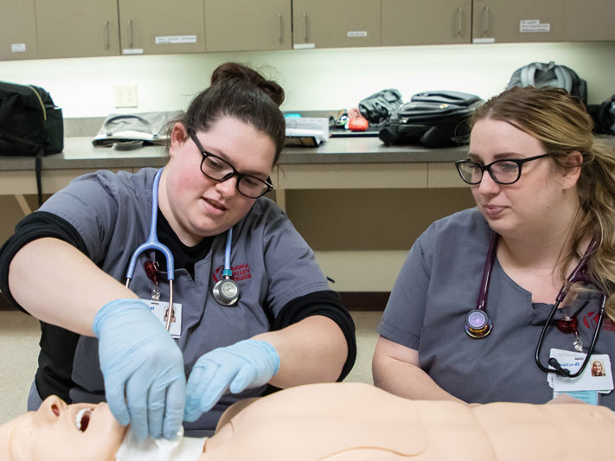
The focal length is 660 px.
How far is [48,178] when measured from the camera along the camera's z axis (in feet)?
8.73

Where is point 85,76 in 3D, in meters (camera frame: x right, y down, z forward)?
(-1.22, -0.84, 3.51)

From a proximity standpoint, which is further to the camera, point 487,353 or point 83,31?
point 83,31

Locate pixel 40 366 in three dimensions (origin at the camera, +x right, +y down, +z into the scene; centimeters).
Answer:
(-53, 27, 125)

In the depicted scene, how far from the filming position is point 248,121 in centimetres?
117

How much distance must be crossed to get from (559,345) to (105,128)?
2545 millimetres

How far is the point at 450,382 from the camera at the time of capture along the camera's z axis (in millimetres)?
1283

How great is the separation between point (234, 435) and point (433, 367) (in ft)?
1.90

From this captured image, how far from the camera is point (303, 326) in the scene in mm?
1108

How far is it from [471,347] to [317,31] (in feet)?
7.48

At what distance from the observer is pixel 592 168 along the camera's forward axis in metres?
1.30

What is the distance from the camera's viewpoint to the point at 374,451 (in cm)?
76

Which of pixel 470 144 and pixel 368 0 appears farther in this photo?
pixel 368 0

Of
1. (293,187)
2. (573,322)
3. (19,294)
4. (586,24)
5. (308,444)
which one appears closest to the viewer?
(308,444)

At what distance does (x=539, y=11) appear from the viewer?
3.19 metres

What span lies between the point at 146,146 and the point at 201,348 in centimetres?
207

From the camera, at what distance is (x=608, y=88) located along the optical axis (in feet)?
11.7

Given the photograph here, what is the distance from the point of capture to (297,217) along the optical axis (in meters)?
3.33

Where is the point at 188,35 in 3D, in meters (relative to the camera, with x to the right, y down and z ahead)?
(-0.58, -0.95, 3.17)

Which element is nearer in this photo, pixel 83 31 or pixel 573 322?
pixel 573 322

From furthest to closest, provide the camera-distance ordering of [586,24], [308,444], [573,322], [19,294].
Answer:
[586,24] > [573,322] > [19,294] > [308,444]

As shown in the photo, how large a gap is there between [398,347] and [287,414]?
1.83 feet

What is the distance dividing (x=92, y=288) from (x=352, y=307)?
2.49m
